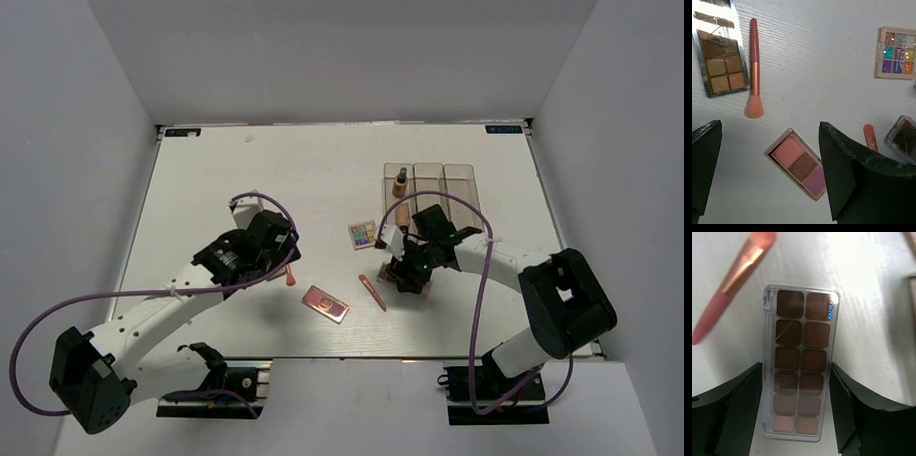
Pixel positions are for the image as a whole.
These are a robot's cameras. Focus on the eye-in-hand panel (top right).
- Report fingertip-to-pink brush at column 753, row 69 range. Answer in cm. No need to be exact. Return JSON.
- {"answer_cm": 12}
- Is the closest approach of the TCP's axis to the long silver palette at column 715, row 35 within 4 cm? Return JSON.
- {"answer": false}
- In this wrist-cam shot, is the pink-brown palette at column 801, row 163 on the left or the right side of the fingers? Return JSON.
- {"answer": "right"}
